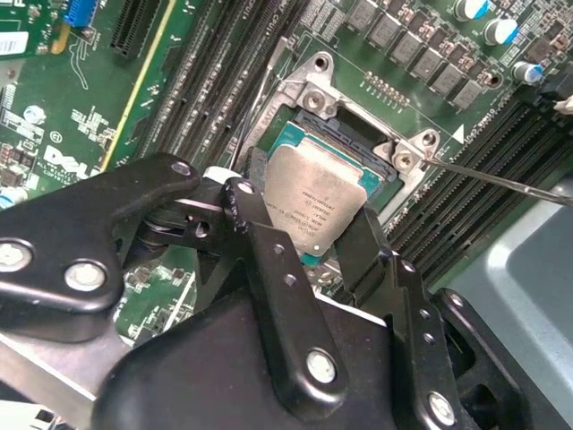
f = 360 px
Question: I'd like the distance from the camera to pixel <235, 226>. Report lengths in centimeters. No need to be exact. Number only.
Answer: 10

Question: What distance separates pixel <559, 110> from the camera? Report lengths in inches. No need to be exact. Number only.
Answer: 5

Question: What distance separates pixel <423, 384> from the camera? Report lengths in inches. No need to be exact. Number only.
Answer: 3

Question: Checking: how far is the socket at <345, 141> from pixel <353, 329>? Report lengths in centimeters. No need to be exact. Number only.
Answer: 9

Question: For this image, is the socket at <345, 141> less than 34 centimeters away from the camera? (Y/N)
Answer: Y

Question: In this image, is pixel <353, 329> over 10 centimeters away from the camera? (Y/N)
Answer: N

